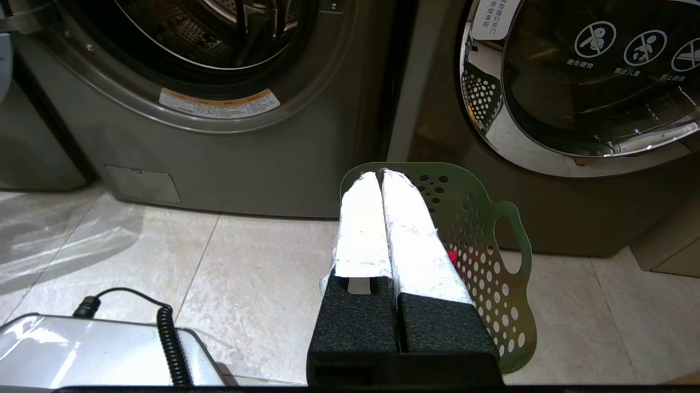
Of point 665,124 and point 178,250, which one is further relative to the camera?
point 178,250

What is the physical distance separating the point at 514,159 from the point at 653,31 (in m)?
0.266

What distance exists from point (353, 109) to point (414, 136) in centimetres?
13.2

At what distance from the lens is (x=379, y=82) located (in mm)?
651

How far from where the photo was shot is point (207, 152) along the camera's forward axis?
2.471 ft

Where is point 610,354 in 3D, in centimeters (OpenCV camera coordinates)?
(56.8, 34.9, 76.9)

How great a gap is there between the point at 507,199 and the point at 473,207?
5.94 inches

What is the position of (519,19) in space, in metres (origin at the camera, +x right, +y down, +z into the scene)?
(0.239, -0.251, 0.498)

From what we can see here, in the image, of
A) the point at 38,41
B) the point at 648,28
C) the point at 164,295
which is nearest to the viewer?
the point at 648,28

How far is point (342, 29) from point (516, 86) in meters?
0.299

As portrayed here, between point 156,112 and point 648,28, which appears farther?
point 156,112

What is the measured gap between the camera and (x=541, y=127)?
2.066 ft

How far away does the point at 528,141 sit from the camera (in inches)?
25.15

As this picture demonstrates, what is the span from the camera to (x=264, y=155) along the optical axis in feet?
2.475

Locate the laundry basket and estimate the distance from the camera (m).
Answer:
(493,240), 0.593 m

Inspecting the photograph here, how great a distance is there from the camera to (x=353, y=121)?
69.3 centimetres

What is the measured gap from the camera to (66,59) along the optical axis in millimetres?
624

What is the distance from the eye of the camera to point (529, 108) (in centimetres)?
60.1
